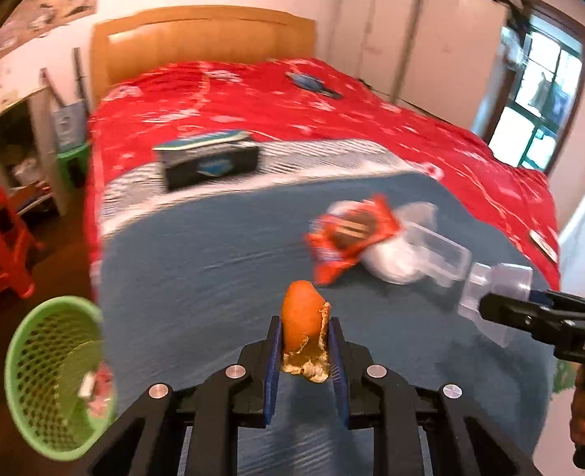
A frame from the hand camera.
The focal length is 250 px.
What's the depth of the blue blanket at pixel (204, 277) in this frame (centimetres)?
23.9 centimetres
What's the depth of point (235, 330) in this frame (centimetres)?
20.2 centimetres
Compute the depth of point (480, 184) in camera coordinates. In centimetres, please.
59.3 centimetres
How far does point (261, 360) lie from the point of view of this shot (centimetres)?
8.0 centimetres
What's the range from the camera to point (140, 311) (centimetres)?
21.5 centimetres
